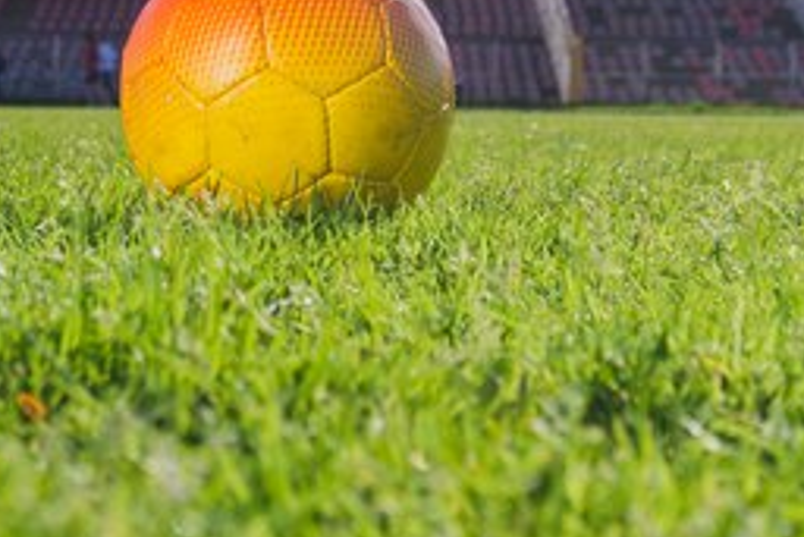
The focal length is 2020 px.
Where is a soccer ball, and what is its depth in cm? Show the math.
Pixel: (287, 76)
Edges: (124, 67), (450, 89)
Size in pixels = √((450 − 124)² + (89 − 67)²) = 327 px
Real size ≈ 22.0 cm
Distance from the camera = focal length × real size ÷ size in pixels = 2020 × 22.0 ÷ 327 = 135.9 cm
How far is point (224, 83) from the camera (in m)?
1.350
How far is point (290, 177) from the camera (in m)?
1.351
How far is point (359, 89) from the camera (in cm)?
135.1
